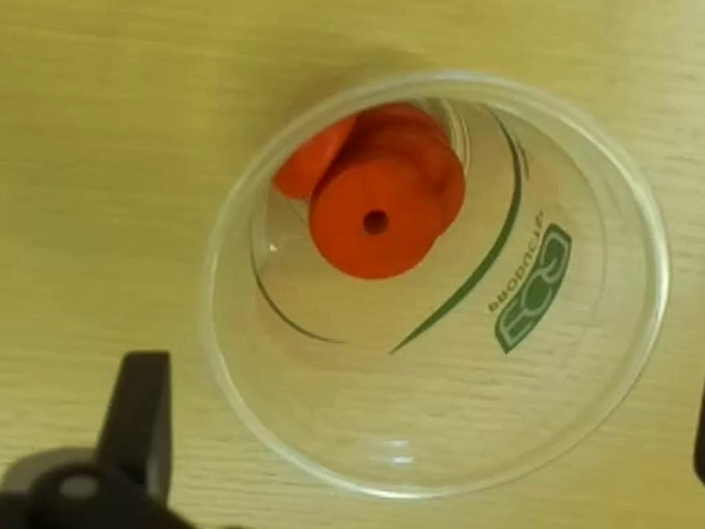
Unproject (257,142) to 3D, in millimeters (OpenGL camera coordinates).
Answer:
(-29, 37, -297)

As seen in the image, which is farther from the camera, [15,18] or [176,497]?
[176,497]

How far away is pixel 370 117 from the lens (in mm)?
277

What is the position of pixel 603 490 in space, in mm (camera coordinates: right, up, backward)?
(88, -81, -365)

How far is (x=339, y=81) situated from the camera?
0.29 metres

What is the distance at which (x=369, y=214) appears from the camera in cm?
27.5

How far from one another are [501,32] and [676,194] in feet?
0.26

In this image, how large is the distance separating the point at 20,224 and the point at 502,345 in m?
0.16

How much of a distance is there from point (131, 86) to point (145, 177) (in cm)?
2.8

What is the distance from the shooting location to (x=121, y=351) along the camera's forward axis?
1.055ft

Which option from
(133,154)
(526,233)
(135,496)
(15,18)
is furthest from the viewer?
(526,233)

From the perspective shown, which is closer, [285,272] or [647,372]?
[285,272]

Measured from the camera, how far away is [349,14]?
28.5 cm

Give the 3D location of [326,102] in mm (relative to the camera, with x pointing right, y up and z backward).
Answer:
(-8, 48, -294)

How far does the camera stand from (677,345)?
0.34 meters

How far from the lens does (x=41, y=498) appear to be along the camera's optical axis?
110mm

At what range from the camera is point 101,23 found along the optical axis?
278mm

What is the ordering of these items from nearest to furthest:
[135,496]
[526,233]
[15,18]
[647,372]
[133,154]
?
[135,496] < [15,18] < [133,154] < [526,233] < [647,372]

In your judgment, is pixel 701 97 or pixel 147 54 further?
pixel 701 97

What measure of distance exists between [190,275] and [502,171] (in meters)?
0.10

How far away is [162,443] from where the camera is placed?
13.4 cm

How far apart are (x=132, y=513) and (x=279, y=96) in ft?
0.66
